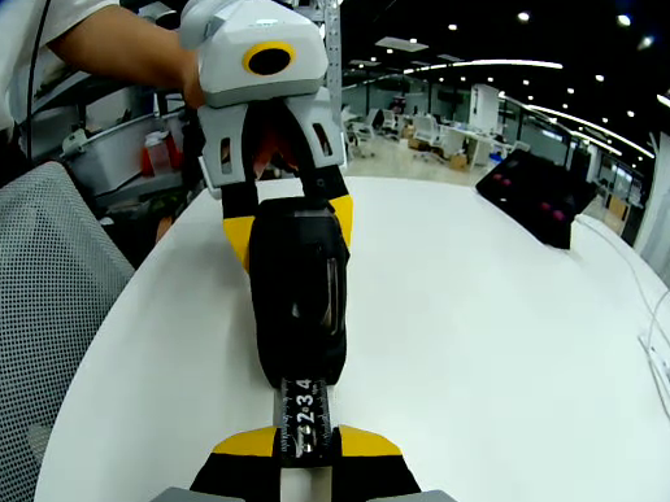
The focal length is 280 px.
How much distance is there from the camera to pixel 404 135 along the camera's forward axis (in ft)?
13.649

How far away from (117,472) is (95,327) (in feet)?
0.540

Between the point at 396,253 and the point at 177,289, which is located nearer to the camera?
the point at 177,289

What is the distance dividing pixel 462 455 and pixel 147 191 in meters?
1.201

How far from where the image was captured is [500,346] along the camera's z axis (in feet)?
0.530

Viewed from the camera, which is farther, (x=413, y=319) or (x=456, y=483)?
(x=413, y=319)

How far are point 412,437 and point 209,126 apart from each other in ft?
0.721

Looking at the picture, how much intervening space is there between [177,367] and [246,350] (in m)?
0.046

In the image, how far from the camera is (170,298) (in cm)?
19.5

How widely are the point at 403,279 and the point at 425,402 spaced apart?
0.108 meters

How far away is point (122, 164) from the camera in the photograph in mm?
857

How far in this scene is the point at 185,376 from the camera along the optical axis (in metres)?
0.131

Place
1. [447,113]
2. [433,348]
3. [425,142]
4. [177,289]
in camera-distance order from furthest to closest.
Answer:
[447,113] → [425,142] → [177,289] → [433,348]

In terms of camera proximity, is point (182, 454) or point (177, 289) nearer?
point (182, 454)

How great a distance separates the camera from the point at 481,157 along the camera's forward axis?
3286mm

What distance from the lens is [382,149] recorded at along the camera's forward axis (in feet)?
12.728

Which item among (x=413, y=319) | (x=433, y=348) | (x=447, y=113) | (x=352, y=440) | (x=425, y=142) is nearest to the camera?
(x=352, y=440)

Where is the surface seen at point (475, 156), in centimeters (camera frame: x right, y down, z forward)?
(193.7, -134.9, 327.4)

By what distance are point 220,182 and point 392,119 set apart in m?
5.030

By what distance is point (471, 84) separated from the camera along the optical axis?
4370 millimetres

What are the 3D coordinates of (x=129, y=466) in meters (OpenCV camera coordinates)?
(-0.102, 0.105, 0.075)

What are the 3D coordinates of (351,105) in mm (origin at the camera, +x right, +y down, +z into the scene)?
(382, -2924, 4955)

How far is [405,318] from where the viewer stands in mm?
182
